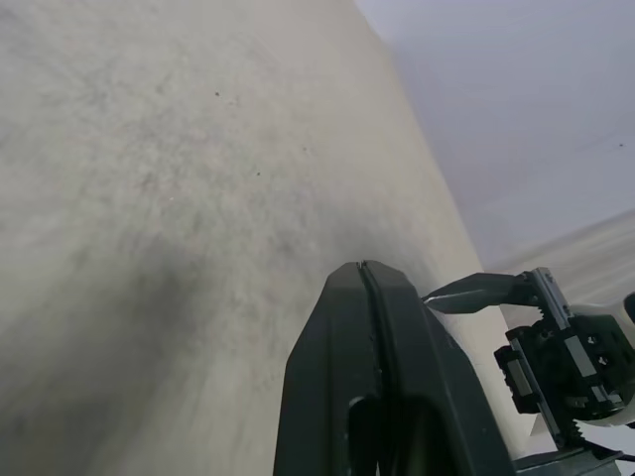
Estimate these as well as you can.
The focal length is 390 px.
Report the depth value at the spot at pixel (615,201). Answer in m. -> 0.872 m.
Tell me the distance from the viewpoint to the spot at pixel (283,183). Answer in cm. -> 15.1 cm.
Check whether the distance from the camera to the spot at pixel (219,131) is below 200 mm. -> Yes.
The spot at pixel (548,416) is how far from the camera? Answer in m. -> 0.189 m.
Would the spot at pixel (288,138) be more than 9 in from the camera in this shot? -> No.
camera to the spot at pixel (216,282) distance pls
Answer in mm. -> 102 mm.
